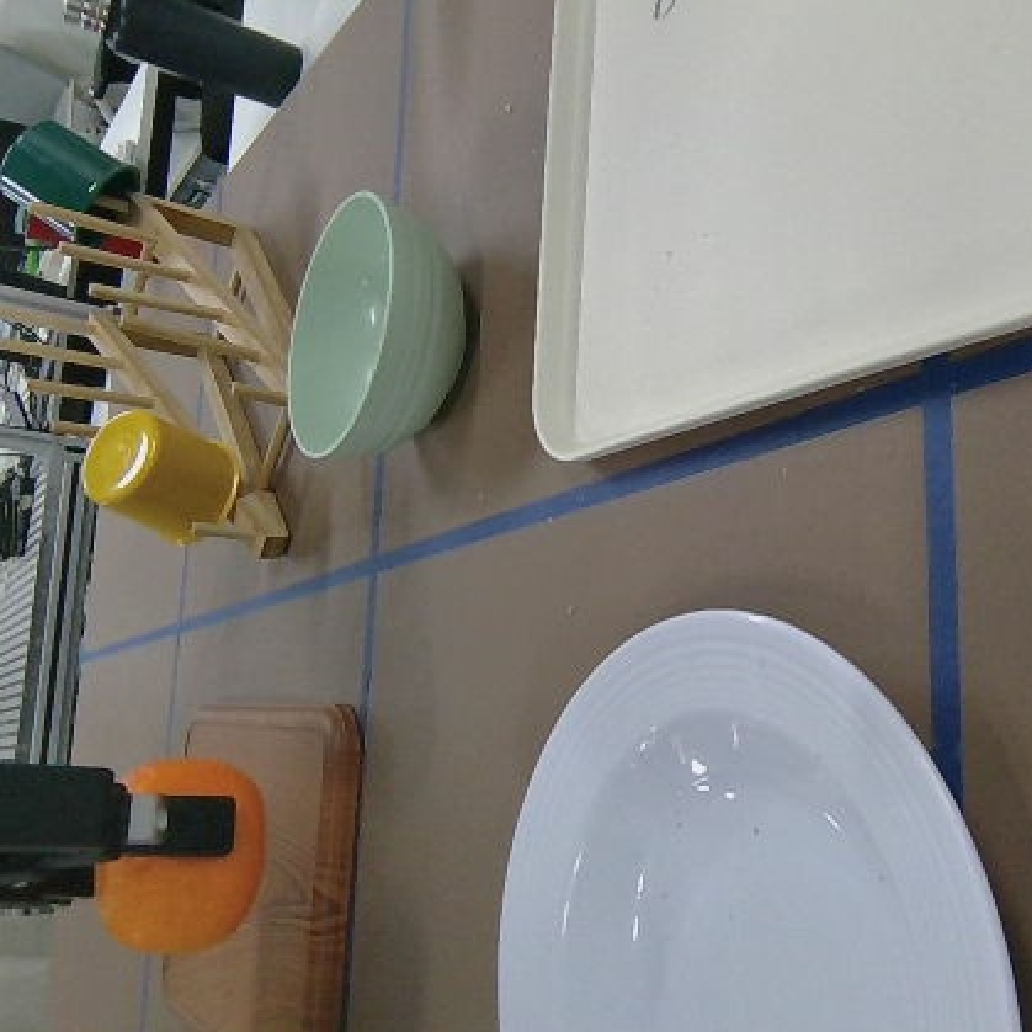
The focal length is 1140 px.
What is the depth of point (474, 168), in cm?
59.9
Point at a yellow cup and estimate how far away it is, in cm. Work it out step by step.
Location: (153, 471)
Edges: (138, 521), (185, 429)
Apparent size = sqrt((185 - 138)^2 + (521 - 429)^2) = 103 px
True size ≈ 6.7 cm
Depth = focal length * true size / apparent size = 1140 * 6.7 / 103 = 74.2 cm
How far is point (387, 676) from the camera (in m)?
0.609
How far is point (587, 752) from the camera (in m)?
0.389
